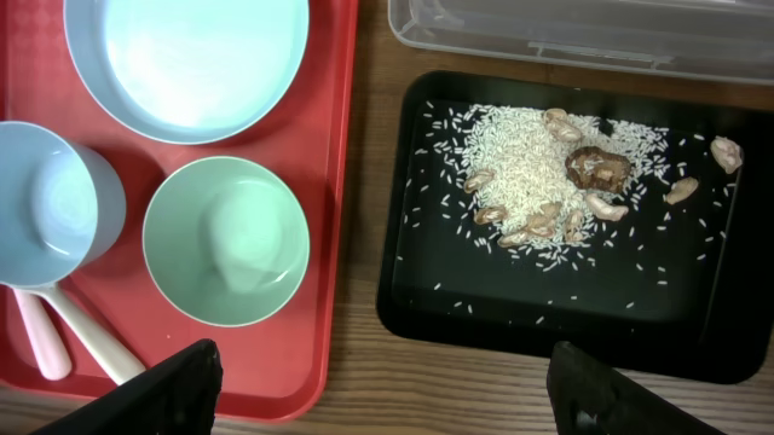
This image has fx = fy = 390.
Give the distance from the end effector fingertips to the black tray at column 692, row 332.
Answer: 13 in
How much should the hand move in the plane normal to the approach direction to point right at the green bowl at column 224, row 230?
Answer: Left 5 in, then down 3 in
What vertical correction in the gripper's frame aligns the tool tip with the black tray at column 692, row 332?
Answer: Down 5 in
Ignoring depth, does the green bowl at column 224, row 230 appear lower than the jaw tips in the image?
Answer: No
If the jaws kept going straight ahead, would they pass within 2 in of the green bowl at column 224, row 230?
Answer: No
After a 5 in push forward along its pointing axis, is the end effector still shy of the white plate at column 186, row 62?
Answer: Yes
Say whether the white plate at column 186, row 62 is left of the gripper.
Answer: Yes
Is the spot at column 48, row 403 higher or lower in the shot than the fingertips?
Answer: Lower
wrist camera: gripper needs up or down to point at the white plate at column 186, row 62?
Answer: Up
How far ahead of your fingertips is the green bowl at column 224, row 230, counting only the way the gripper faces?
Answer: 8 in
